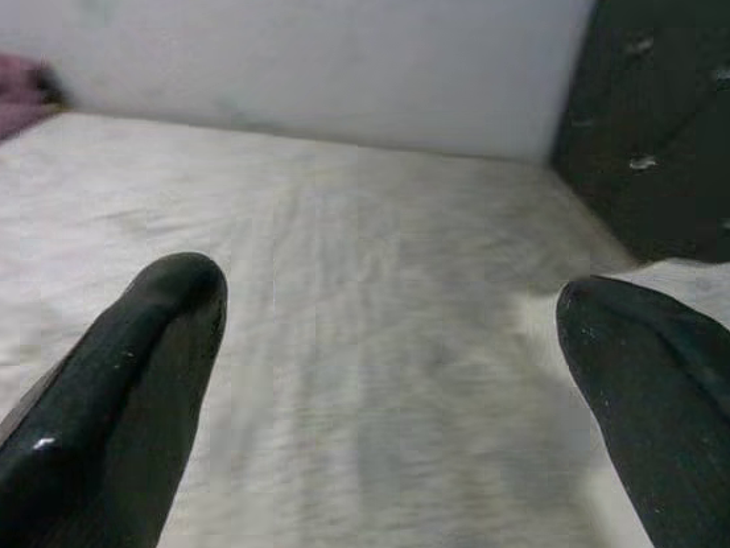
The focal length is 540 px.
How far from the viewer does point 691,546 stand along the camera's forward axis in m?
0.069

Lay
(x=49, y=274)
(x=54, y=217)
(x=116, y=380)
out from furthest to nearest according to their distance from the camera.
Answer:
1. (x=54, y=217)
2. (x=49, y=274)
3. (x=116, y=380)

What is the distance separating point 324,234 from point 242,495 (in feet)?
1.672

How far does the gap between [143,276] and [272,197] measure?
943mm

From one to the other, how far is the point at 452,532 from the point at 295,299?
0.370 meters

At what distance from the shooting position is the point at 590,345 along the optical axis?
0.302 feet

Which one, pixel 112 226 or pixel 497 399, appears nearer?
pixel 497 399

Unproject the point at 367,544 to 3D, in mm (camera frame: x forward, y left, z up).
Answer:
(453, -2, -226)

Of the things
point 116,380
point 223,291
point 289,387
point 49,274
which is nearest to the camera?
point 116,380

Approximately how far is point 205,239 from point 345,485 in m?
0.486

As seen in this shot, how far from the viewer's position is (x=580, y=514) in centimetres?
50.8

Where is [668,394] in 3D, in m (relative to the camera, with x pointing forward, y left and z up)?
(0.072, -0.040, -0.016)

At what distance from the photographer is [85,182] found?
3.183 feet

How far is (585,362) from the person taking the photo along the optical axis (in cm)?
9.4

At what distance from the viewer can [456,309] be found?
0.770 m

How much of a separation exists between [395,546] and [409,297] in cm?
38.0

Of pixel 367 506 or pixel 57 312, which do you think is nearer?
pixel 367 506

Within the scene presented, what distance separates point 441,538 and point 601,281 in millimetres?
440

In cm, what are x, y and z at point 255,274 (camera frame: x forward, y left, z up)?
(78.1, 16.0, 0.0)

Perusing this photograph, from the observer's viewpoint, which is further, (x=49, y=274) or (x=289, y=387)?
(x=49, y=274)

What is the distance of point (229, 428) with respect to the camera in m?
0.536

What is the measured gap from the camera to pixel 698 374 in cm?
6.7

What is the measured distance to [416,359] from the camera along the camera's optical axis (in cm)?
66.5
